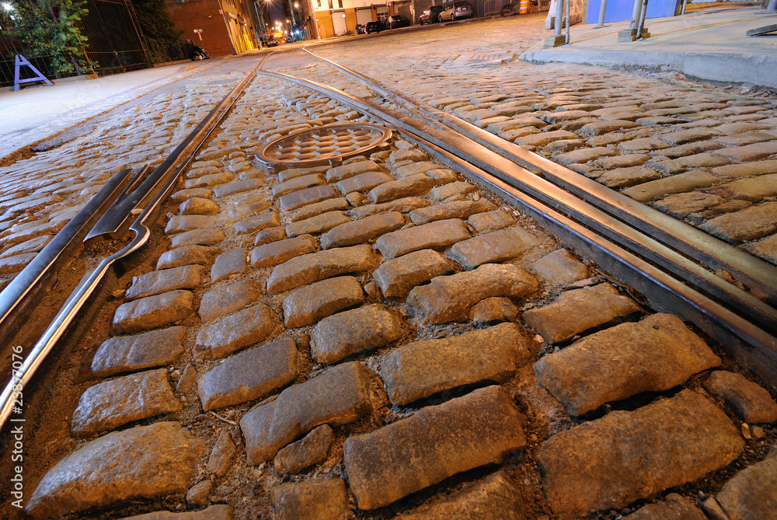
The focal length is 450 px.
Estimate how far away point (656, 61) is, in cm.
293.1
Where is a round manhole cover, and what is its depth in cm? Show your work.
Pixel: (322, 144)
Edges: (256, 155), (391, 133)
Size in the image = √((391 − 256)² + (155 − 133)²) = 137 px
Actual size ≈ 69.0 cm
Depth = focal length × actual size ÷ size in the image = 450 × 69.0 ÷ 137 = 226.6 cm
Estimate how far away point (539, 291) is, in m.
1.07
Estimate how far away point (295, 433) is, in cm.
83.9
